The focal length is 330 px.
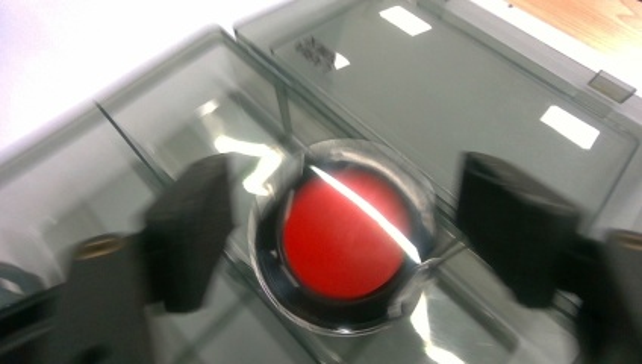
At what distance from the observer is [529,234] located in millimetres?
72

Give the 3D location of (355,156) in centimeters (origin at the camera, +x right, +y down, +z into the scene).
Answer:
(0.9, -0.7, 9.0)

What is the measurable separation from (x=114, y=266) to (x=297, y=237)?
4.1cm

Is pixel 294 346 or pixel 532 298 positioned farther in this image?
pixel 294 346

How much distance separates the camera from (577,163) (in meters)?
0.168

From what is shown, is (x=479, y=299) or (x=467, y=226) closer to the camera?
(x=467, y=226)

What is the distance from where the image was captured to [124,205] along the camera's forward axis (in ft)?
0.538

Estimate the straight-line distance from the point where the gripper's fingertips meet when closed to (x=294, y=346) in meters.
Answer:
0.068

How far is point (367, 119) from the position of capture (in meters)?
0.184

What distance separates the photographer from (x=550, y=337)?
0.445 ft

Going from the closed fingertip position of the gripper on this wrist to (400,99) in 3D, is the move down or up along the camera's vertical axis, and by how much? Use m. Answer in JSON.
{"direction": "up", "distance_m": 0.054}

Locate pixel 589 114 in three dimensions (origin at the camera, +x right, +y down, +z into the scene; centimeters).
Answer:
(14.9, -3.7, 18.1)

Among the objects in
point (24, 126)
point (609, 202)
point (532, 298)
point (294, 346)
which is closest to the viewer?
point (532, 298)

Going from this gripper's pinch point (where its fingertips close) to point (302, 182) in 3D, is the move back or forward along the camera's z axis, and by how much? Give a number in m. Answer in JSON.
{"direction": "back", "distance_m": 0.023}

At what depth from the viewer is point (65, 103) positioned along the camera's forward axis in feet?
0.634

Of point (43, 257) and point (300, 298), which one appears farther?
point (43, 257)

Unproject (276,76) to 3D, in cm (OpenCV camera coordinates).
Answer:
(-2.1, -5.0, 15.7)

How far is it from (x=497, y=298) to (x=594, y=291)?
87 millimetres

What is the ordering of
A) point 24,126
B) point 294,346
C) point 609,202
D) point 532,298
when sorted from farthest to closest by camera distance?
point 24,126 → point 609,202 → point 294,346 → point 532,298

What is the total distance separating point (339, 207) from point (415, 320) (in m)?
0.081

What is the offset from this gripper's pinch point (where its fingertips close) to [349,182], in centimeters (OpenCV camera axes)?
(-0.1, -0.6, -2.4)

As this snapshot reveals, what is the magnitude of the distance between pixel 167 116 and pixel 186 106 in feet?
0.040

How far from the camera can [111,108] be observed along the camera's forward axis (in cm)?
19.1

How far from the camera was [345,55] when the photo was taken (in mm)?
204

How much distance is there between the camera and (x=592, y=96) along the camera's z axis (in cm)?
18.4

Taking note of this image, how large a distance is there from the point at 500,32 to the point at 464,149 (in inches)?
3.59

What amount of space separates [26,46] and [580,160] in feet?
1.111
